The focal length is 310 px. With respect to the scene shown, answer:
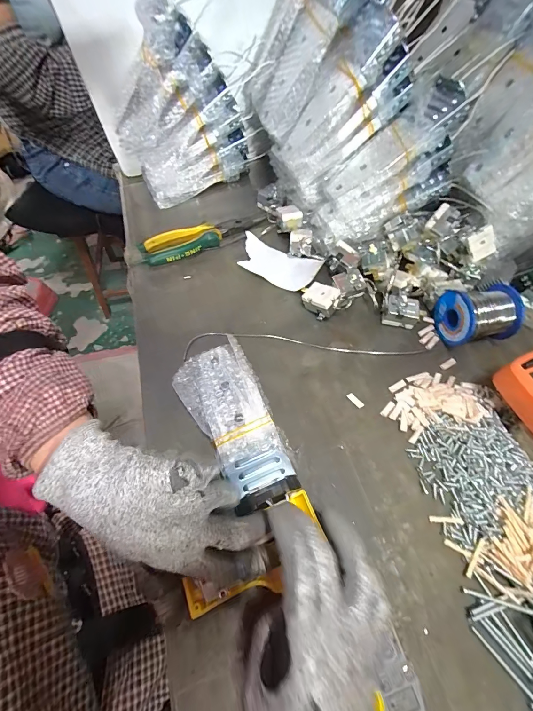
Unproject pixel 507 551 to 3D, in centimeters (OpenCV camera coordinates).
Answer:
(20.7, 16.8, 26.5)

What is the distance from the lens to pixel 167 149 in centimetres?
44.4

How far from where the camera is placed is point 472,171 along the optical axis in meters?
0.35

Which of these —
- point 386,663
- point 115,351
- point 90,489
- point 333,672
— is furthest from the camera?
point 115,351

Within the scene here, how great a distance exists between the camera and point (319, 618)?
0.576 ft

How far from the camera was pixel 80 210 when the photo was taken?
90.5cm

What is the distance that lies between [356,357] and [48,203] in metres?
0.99

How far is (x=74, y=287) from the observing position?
56.59 inches

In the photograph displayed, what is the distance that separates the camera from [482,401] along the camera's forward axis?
33.2 centimetres

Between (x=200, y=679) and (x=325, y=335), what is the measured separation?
33.1 centimetres

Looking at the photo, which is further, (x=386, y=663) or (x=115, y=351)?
(x=115, y=351)

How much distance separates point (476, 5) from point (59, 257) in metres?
1.76

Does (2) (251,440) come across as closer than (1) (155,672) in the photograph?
Yes

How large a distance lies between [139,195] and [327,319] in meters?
0.38

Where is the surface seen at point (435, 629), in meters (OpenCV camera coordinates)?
(0.138, 0.223, 0.252)

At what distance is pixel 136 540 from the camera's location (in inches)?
8.33

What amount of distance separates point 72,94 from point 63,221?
37.6cm

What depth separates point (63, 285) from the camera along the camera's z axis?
57.13 inches

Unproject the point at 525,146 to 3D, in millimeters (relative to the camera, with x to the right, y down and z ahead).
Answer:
(257, -207, 307)

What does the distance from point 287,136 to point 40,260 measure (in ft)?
4.95

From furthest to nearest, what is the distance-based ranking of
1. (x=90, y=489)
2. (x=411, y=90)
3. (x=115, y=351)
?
(x=115, y=351)
(x=411, y=90)
(x=90, y=489)

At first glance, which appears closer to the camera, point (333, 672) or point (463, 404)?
point (333, 672)

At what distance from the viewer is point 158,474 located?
0.726ft
